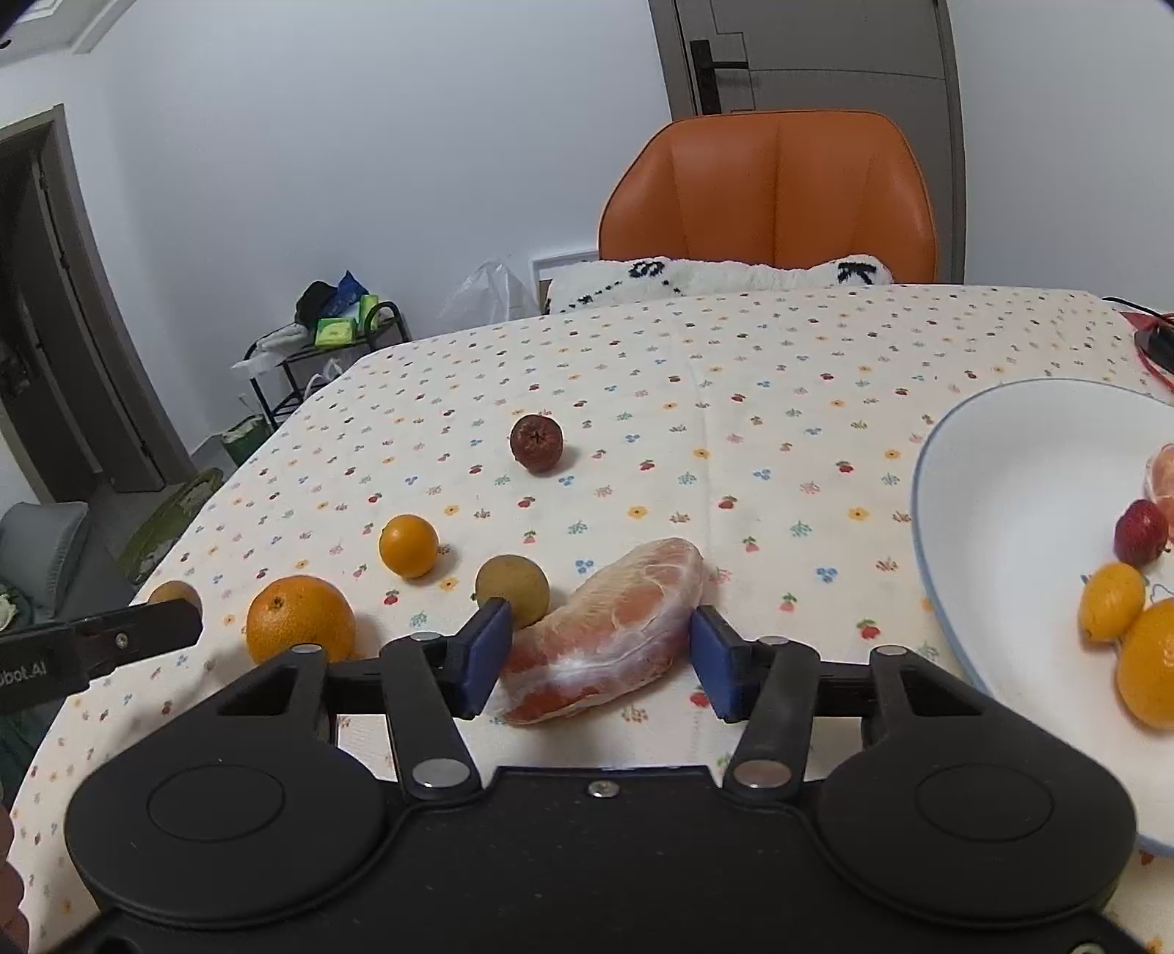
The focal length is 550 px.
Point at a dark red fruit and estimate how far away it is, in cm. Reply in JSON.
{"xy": [538, 441], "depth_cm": 24.7}
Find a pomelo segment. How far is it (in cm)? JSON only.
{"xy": [606, 635], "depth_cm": 12.9}
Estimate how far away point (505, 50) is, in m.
1.177
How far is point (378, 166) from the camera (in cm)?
141.9
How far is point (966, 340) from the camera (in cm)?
28.5
